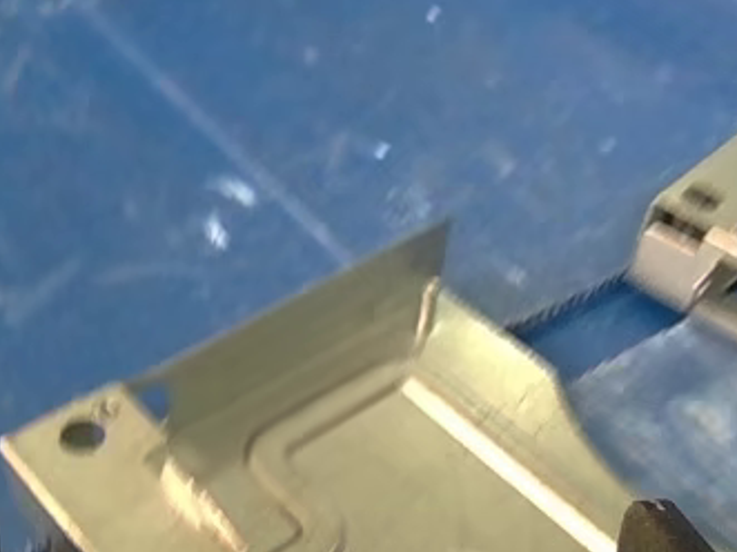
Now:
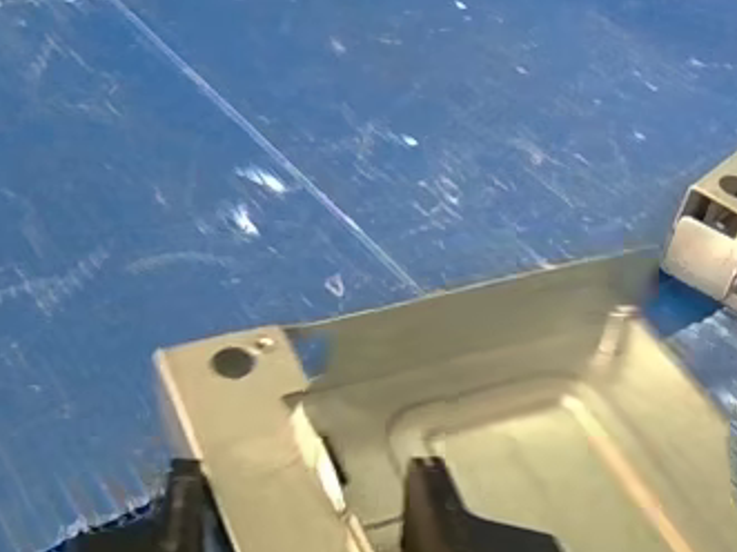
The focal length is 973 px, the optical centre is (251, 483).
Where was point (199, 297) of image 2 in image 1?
[168, 309]
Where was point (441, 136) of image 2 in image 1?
[412, 147]
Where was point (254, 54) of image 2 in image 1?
[227, 64]
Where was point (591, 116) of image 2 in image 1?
[560, 126]
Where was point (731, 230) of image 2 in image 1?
[694, 241]
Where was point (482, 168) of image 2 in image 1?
[451, 179]
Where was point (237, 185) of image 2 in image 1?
[207, 197]
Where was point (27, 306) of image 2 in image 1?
out of view
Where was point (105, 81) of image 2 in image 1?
[77, 91]
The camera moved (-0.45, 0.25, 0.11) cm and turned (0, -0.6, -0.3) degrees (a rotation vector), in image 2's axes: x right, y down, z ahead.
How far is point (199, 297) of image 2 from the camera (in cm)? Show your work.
Match in image 1: (168, 309)
Lens distortion: small
Without the rotation = (168, 309) rotated by (0, 0.6, 0.3) degrees = (179, 309)
Shift in x = 179 - 199 = -20 px
Pixels from centre = 179 - 251 = -72 px
Depth = (focal length · move right - pixels from centre · move ahead) / shift = (973 · (-0.45) - (-72) · 0.11) / (-20) = (-437.85 - (-7.92)) / (-20) = -429.93 / (-20) = 21.5 cm
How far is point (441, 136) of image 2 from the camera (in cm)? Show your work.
Match in image 1: (412, 147)
Lens distortion: small
Without the rotation = (412, 147) rotated by (0, 0.6, 0.3) degrees = (424, 147)
Shift in x = 424 - 441 = -17 px
Pixels from centre = 424 - 251 = 173 px
Depth = (focal length · move right - pixels from centre · move ahead) / shift = (973 · (-0.45) - 173 · 0.11) / (-17) = (-437.85 - 19.03) / (-17) = -456.88 / (-17) = 26.9 cm
